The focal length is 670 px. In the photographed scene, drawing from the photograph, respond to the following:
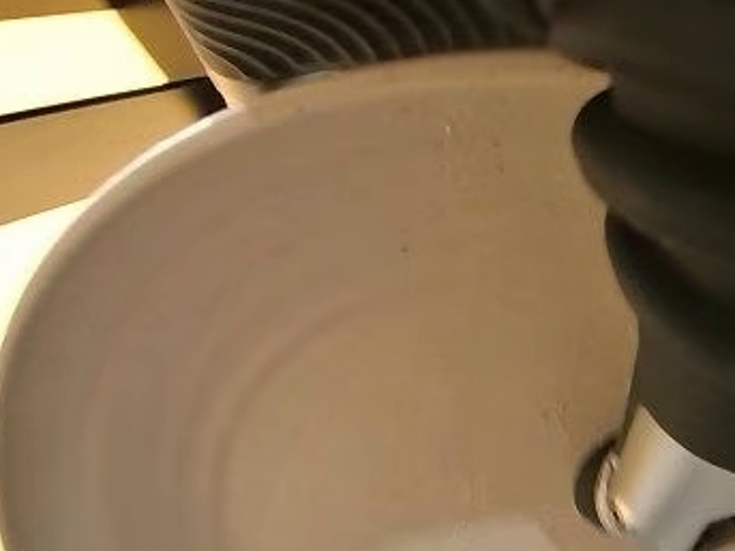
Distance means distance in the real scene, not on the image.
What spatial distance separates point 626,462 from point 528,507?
0.183 feet

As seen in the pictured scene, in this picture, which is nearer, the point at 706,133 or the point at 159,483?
the point at 706,133

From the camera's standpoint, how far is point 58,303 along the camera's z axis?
5.48 inches

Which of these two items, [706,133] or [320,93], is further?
[320,93]

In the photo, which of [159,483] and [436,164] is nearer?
[436,164]

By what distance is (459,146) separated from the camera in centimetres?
11.1

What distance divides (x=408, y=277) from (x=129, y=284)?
58 millimetres

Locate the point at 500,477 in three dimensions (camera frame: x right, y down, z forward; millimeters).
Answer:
(33, 51, 163)

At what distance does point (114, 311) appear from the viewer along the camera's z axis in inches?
5.59

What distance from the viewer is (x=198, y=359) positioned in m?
0.162

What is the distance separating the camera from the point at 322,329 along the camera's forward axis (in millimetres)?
167

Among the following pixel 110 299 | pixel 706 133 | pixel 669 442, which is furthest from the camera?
pixel 110 299

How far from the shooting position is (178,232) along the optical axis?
5.45 inches

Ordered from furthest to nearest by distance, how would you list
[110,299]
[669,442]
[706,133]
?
[110,299] → [669,442] → [706,133]

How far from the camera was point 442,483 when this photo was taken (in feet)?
0.551

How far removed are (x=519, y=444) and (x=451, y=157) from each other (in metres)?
0.083

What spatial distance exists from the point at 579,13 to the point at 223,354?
12.4 centimetres

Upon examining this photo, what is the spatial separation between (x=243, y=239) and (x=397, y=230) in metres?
0.032

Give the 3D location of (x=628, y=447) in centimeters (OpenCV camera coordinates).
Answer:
(4.5, 2.9, 10.7)

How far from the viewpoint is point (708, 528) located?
4.39 inches

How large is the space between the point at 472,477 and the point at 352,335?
4.8 cm

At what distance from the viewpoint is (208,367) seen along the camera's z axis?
0.165m

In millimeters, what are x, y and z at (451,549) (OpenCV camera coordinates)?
(21, 72, 165)
